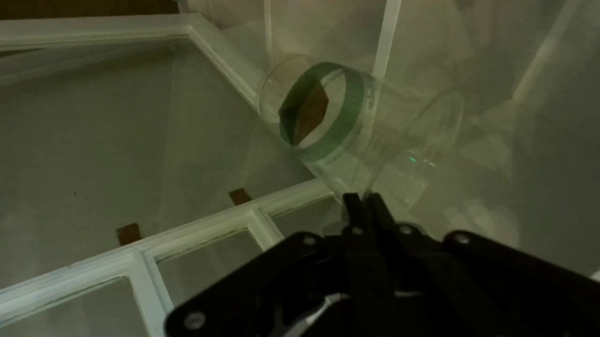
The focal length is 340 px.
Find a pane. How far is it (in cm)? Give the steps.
Position in the image: (197, 268)
Endpoints: (165, 285), (251, 235)
Size in pixels = √((251 - 165)² + (285 - 235)²) = 99 px
True size ≈ 10.1 cm
Depth = focal length · true size / size in pixels = 340 · 10.1 / 99 = 34.7 cm
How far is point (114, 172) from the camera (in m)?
0.464
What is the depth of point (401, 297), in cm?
9.5
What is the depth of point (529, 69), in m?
0.652
